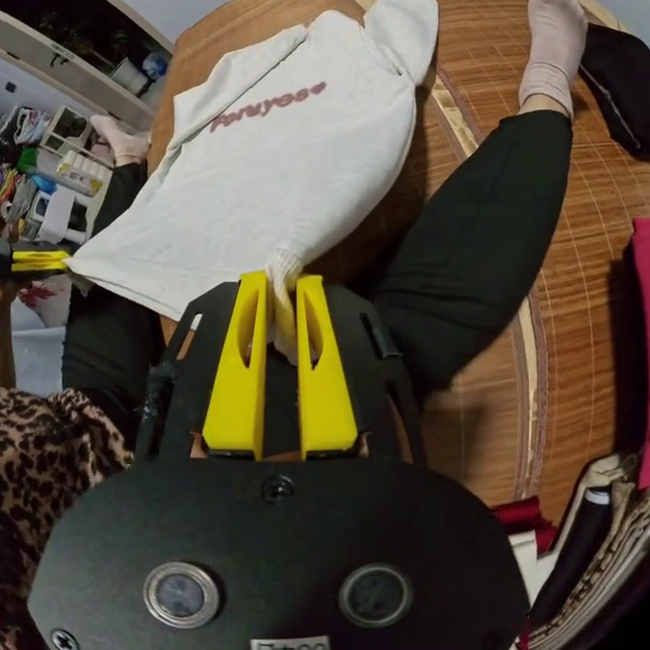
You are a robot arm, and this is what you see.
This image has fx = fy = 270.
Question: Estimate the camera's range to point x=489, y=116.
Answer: Looks like 0.30 m.

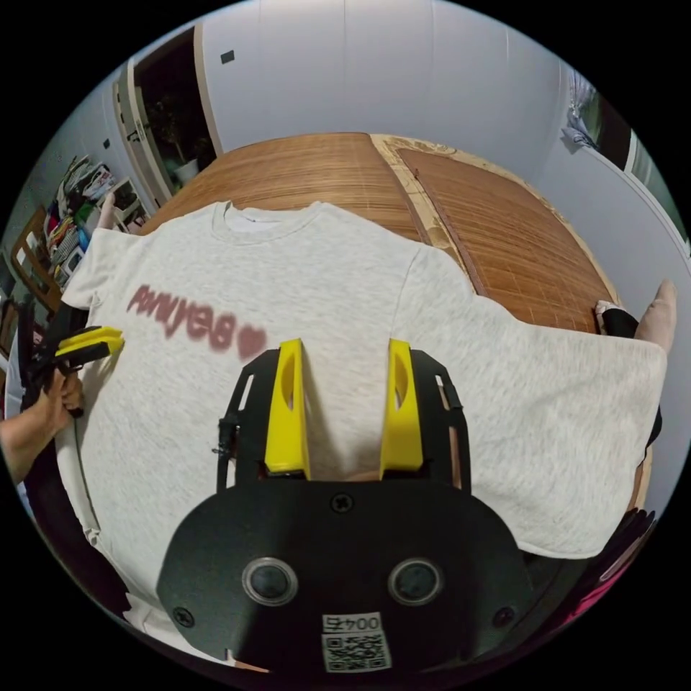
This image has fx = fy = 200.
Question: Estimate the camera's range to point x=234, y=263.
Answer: Looks like 0.23 m.

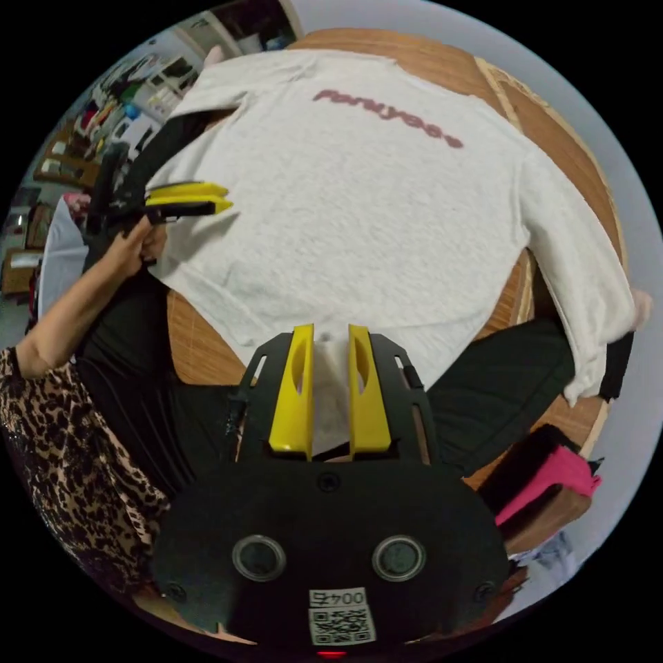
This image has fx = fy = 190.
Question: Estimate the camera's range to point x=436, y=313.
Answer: Looks like 0.25 m.

